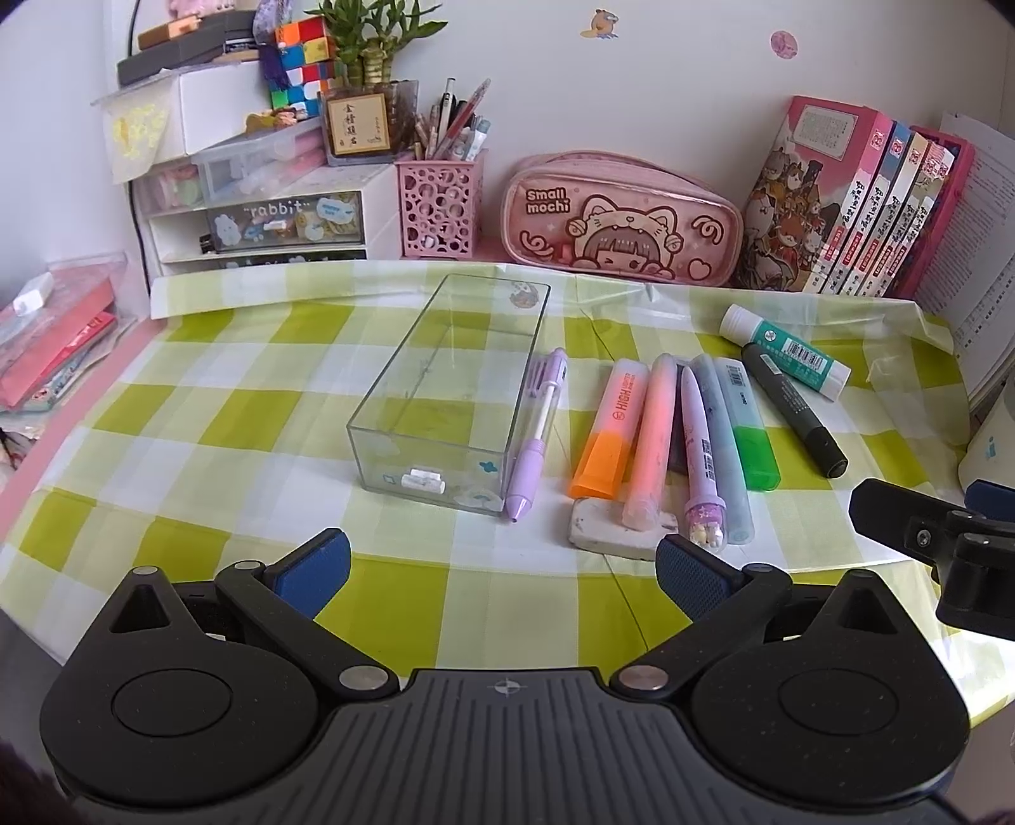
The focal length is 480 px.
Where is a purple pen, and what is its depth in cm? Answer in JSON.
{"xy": [535, 432], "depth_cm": 26.1}
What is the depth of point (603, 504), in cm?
22.1
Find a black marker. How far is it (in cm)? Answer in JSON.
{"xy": [797, 409], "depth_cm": 27.7}
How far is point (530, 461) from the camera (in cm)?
24.0
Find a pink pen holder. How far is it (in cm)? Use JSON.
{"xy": [437, 203], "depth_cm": 40.8}
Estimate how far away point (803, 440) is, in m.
0.268
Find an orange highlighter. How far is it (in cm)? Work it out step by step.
Position in the image: (609, 432)
Edge pixels: (592, 425), (633, 440)
Apparent span = √((633 - 592)² + (440 - 425)²) = 44 px
Real span ≈ 2.4 cm
Depth = focal length · real span / apparent span = 480 · 2.4 / 44 = 26.2 cm
